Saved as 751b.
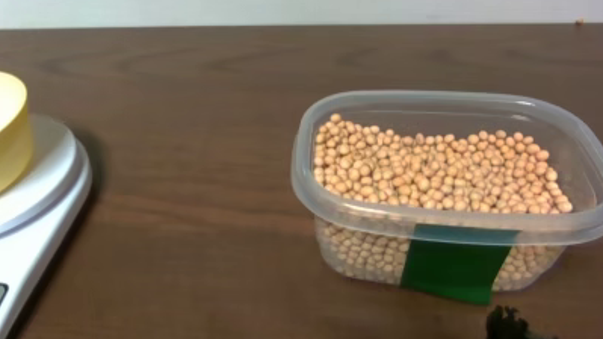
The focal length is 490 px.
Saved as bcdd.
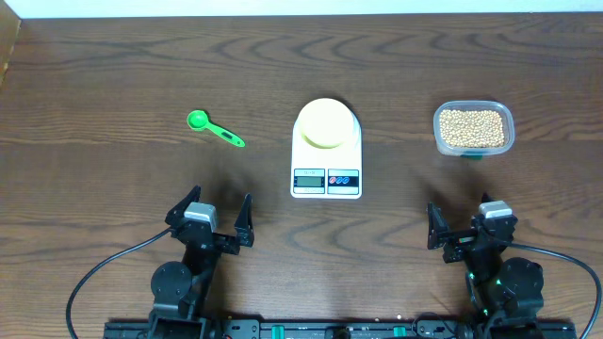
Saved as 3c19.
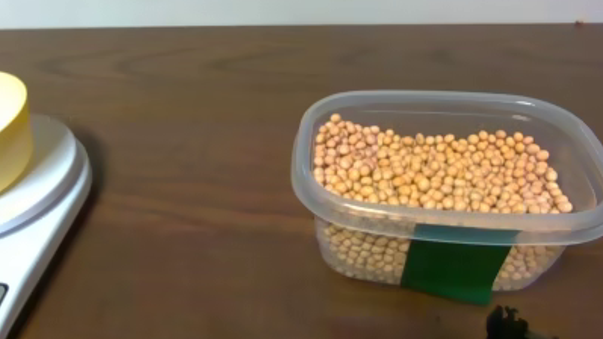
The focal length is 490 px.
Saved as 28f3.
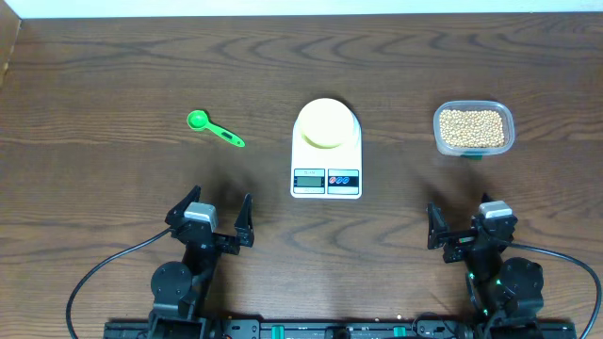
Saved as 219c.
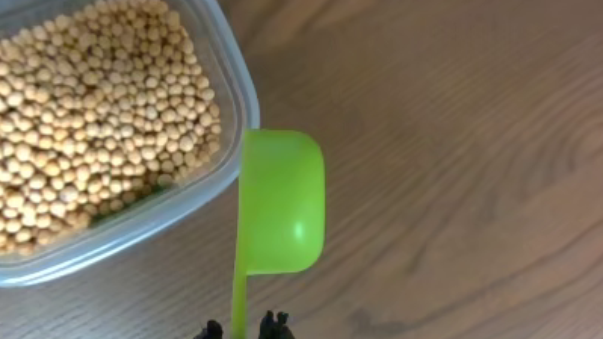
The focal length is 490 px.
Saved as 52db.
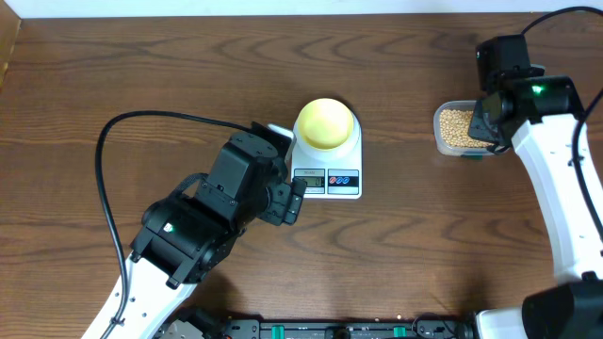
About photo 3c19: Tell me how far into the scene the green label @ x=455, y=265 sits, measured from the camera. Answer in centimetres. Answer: 26.6
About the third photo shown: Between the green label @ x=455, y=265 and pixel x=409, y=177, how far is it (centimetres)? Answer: 5.3
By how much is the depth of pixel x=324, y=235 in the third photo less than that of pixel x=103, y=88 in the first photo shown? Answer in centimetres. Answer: 20.9
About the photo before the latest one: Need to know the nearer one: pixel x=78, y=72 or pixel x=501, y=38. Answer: pixel x=78, y=72
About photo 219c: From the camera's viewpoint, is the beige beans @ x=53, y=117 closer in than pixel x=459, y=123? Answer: Yep.
